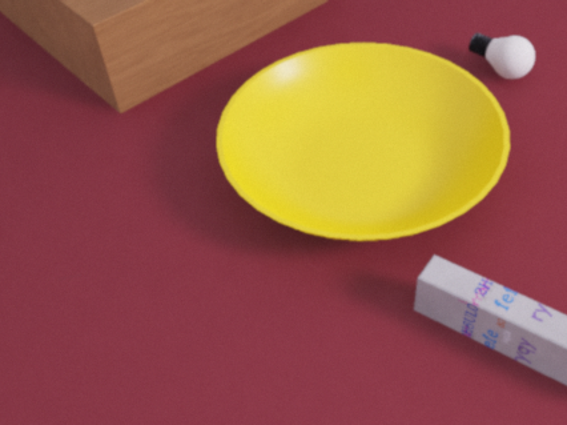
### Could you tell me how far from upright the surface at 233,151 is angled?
40 degrees

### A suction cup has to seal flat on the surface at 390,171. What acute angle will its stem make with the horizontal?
90 degrees

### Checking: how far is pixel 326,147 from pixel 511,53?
13.9 cm

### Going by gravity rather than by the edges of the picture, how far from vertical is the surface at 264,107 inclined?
48 degrees

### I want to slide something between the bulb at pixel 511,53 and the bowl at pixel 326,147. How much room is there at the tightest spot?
4.2 cm

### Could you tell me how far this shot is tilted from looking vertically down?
43 degrees

